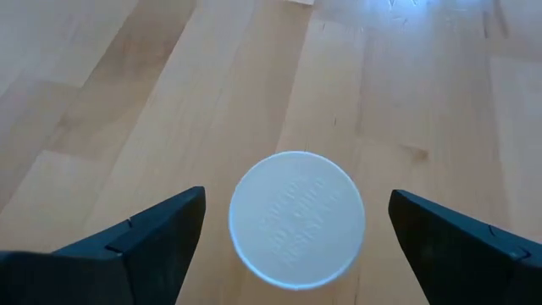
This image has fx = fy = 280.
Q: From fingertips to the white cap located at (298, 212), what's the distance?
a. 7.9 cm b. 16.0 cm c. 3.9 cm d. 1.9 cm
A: d
